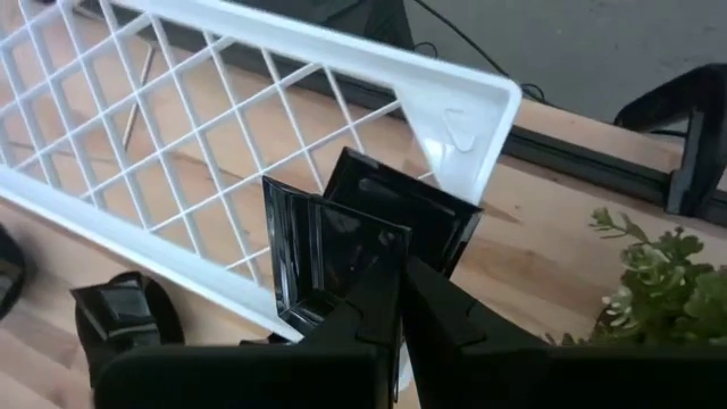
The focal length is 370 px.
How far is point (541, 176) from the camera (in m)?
0.287
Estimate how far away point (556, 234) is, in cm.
28.8
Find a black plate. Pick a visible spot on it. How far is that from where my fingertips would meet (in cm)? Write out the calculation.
Where the fingertips would meet: at (399, 269), depth ~ 10.9 cm
Black plate: at (369, 186), depth ~ 15.2 cm
Ahead = object depth - fingertip depth = 15.2 - 10.9 = 4.3 cm
Right of the fingertips ~ -0.8 cm
Down from the fingertips ~ -2.6 cm
Distance = sqrt(ahead**2 + right**2 + down**2) = sqrt(4.3**2 + (-0.8)**2 + (-2.6)**2) = 5.1 cm
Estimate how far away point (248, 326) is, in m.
0.347
